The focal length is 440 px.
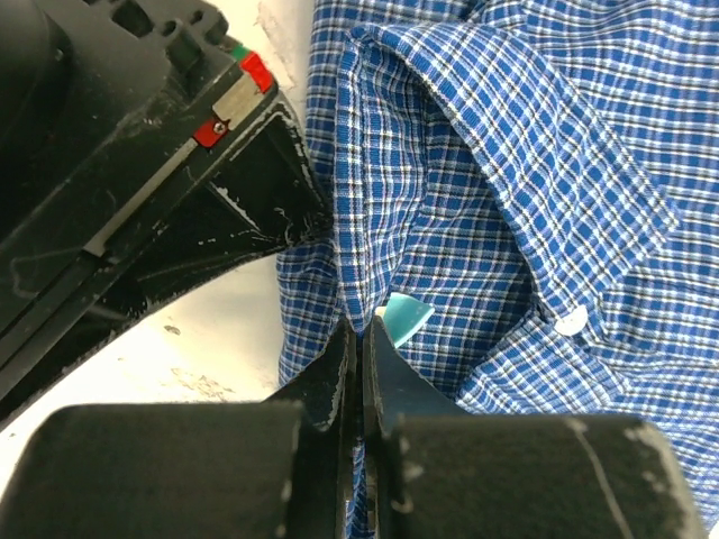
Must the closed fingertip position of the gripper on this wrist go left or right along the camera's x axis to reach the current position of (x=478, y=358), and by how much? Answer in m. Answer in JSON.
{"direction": "right", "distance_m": 0.043}

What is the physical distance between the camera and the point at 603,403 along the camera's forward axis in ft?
0.526

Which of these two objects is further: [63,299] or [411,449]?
[63,299]

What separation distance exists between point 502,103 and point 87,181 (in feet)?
0.344

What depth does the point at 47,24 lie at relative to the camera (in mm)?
72

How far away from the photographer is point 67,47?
0.073 m

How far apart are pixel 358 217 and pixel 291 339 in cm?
7.4

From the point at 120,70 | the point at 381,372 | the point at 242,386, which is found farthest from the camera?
the point at 242,386

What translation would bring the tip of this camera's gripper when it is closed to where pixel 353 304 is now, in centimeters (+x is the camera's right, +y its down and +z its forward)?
(-0.2, -0.9, -2.0)

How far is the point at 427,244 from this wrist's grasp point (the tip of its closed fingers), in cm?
3.7

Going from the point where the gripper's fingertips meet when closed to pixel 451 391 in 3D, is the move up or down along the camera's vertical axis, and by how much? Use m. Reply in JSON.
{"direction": "down", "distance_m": 0.027}

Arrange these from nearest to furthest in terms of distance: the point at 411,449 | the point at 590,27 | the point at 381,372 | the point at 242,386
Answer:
the point at 411,449
the point at 381,372
the point at 590,27
the point at 242,386

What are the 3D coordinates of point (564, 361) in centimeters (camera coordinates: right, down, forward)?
(6.9, 3.1, 15.1)

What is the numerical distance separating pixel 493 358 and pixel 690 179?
0.092 m

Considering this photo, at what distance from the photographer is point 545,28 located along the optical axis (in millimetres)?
145

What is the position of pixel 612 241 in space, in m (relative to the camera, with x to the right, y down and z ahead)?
(0.081, -0.010, 0.144)

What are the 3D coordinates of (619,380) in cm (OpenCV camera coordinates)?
(9.3, 4.0, 15.9)

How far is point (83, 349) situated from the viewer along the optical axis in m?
0.096

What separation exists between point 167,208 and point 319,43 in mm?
96

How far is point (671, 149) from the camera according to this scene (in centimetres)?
14.9

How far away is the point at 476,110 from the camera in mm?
120

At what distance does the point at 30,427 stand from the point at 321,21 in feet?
0.720

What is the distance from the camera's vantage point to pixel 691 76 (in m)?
0.145

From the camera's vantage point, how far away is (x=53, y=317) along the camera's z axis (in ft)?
0.258

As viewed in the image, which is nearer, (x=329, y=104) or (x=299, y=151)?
(x=299, y=151)

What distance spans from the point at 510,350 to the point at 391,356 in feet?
0.207

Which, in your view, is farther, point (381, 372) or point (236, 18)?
point (236, 18)
